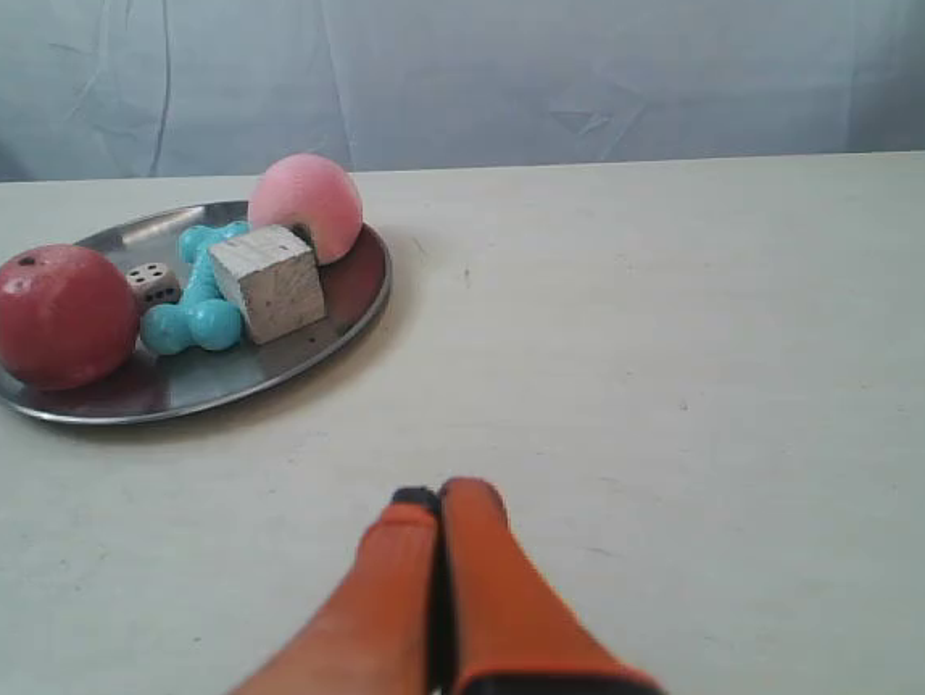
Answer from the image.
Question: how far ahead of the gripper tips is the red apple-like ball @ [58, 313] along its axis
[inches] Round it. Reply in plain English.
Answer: Ignoring sideways offset, the red apple-like ball @ [58, 313] is ahead of the fingertips along the tool axis by 12in.

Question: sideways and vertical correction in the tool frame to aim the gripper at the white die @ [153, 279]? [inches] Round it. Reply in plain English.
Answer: In the tool frame, pointing the fingers straight at the white die @ [153, 279] calls for a shift of 7in left and 3in down.

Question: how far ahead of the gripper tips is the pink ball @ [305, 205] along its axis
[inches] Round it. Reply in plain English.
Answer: Ignoring sideways offset, the pink ball @ [305, 205] is ahead of the fingertips along the tool axis by 17in.

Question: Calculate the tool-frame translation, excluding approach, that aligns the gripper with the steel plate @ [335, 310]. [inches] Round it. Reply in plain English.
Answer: To line the gripper up with the steel plate @ [335, 310] in its own frame, it should move 3in left and 4in down.

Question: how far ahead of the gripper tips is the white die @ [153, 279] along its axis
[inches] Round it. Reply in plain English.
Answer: Ignoring sideways offset, the white die @ [153, 279] is ahead of the fingertips along the tool axis by 16in.

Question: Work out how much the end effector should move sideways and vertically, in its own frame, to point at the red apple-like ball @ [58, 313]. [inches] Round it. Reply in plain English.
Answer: The alignment correction needed for the red apple-like ball @ [58, 313] in the tool frame is 8in left and 3in down.

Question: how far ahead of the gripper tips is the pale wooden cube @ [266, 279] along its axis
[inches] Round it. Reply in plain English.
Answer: Ignoring sideways offset, the pale wooden cube @ [266, 279] is ahead of the fingertips along the tool axis by 14in.

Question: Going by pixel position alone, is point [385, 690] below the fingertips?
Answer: Yes.

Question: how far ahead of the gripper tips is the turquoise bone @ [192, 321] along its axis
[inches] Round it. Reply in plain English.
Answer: Ignoring sideways offset, the turquoise bone @ [192, 321] is ahead of the fingertips along the tool axis by 14in.

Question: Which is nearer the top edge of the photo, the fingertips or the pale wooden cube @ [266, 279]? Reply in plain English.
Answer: The pale wooden cube @ [266, 279] is nearer the top of the photo than the fingertips.

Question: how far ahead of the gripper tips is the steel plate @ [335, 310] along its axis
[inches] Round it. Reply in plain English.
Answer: Ignoring sideways offset, the steel plate @ [335, 310] is ahead of the fingertips along the tool axis by 15in.

